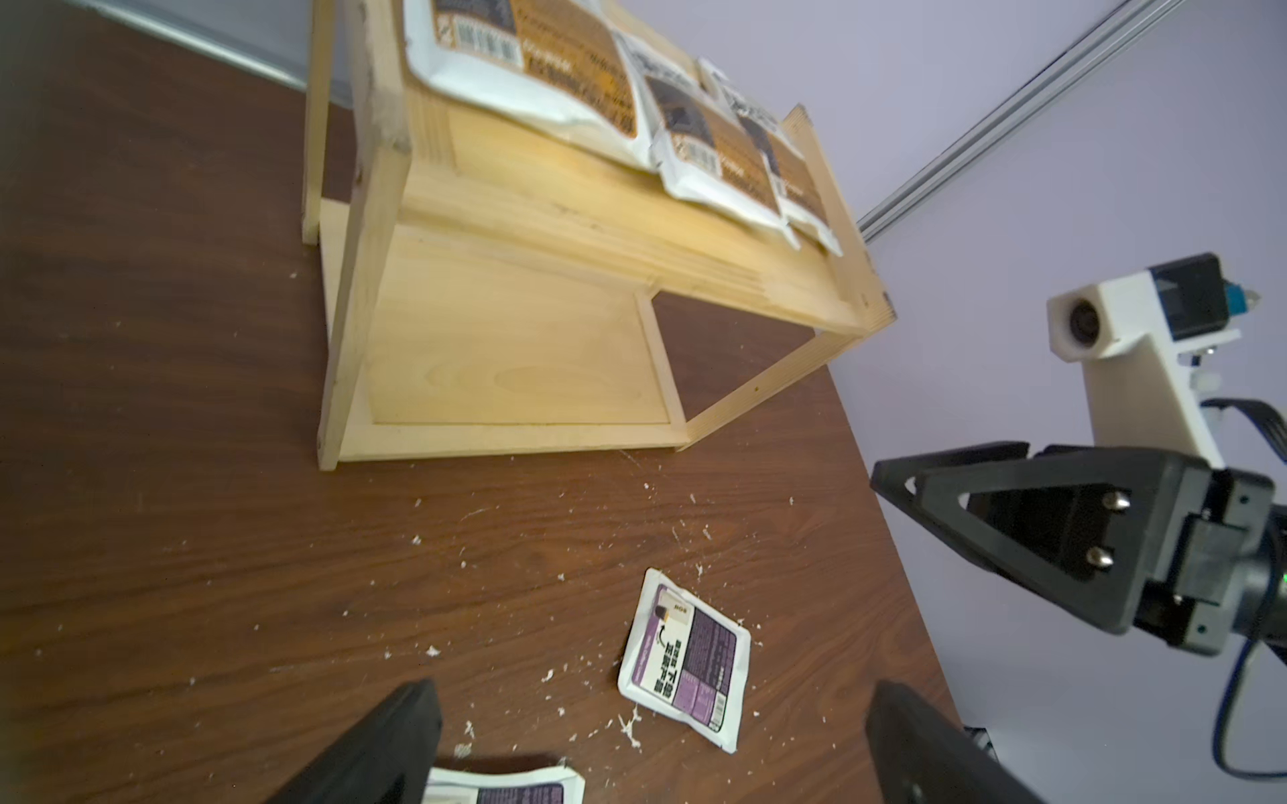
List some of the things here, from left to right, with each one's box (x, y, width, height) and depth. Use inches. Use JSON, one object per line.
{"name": "wooden shelf rack", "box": [303, 0, 591, 470], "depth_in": 5.7}
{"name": "purple and white pouch", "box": [618, 569, 133, 184], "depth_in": 14.6}

